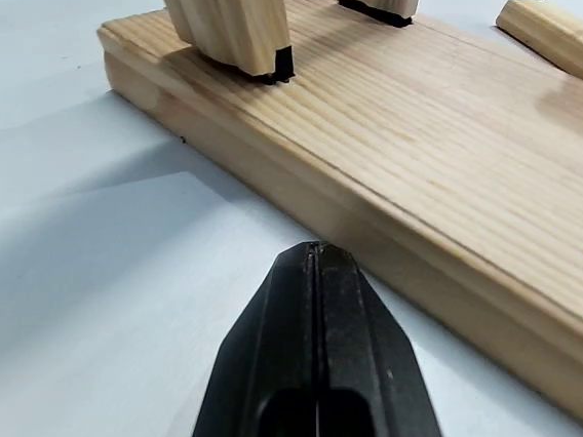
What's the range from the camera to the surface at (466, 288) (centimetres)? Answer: 7.5 centimetres.
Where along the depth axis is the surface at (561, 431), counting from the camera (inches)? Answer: I'd estimate 2.8 inches.
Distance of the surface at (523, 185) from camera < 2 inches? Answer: No
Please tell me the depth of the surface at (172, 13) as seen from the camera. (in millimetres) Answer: Close to 122 millimetres.
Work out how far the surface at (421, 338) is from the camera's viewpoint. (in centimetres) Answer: That's 8.4 centimetres.
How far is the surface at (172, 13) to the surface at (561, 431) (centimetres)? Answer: It comes to 17.9 centimetres.
